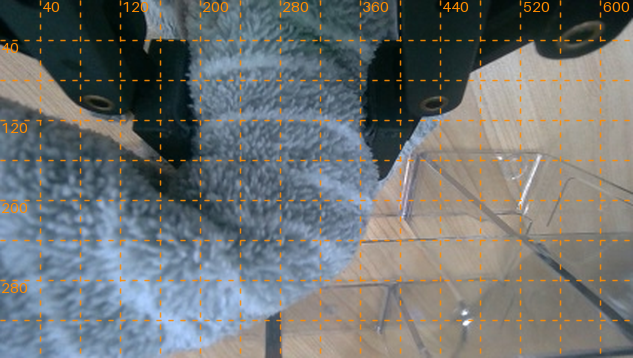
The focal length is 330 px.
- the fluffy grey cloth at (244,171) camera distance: 70 mm
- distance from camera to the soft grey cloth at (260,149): 71 mm
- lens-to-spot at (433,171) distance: 186 mm
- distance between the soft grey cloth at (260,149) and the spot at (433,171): 140 mm
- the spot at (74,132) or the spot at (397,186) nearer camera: The spot at (74,132)
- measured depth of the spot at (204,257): 62 mm
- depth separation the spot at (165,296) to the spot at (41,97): 81 mm
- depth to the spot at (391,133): 74 mm
